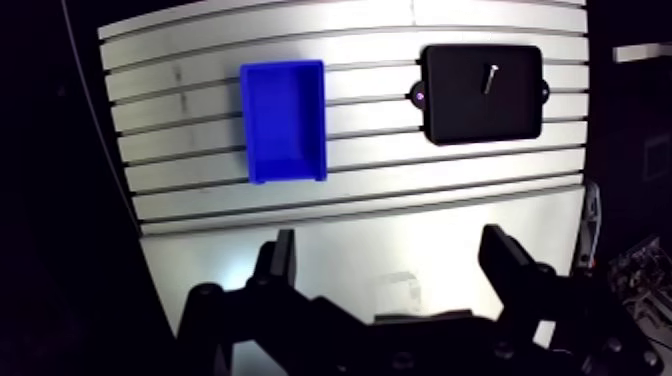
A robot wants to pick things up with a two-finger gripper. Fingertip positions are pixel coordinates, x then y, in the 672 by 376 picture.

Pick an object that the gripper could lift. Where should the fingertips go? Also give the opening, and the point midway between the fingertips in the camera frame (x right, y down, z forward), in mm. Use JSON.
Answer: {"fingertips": [[240, 126], [261, 124]], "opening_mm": 29, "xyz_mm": [-93, -88, 499]}

